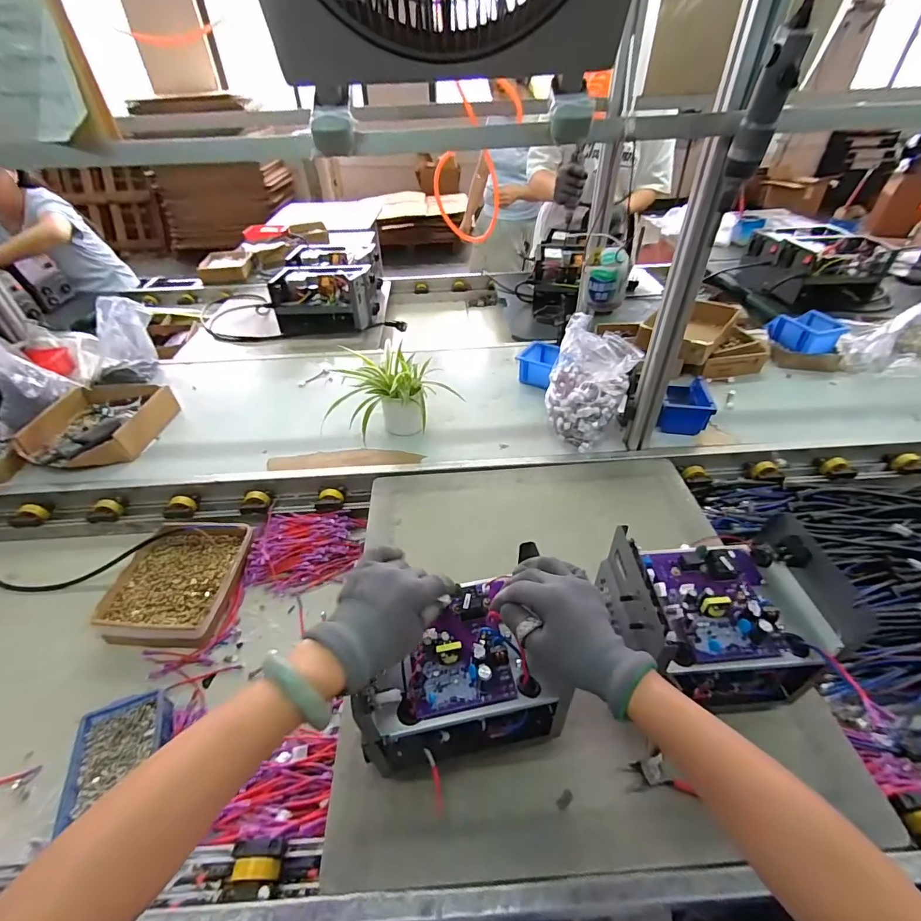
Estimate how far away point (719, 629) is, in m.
0.442
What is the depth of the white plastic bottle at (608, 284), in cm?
66.2
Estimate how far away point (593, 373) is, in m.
0.825
